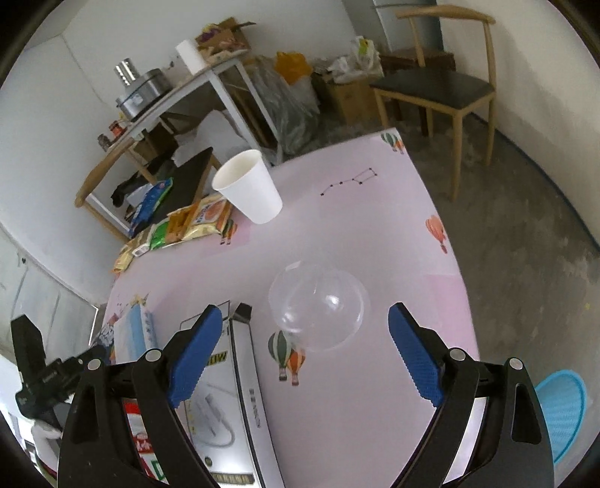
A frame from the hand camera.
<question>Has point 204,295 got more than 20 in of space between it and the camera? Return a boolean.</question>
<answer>false</answer>
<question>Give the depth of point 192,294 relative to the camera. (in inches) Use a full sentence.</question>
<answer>Point 192,294 lies at roughly 11 in from the camera.</answer>
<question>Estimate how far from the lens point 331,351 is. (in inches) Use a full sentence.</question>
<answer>As far as I can tell, point 331,351 is 7 in from the camera.</answer>
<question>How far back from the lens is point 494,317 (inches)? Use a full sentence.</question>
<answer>Along the camera's viewing axis, point 494,317 is 18 in out.</answer>
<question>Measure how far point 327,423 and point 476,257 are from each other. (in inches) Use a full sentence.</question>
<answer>The distance from point 327,423 to point 476,257 is 27 in.</answer>
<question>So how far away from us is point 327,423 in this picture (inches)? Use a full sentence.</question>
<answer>Point 327,423 is at a depth of 6 in.</answer>
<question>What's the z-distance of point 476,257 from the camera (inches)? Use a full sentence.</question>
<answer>The estimated depth of point 476,257 from the camera is 23 in.</answer>
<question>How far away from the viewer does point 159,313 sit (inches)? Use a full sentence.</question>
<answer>Point 159,313 appears at a camera distance of 11 in.</answer>
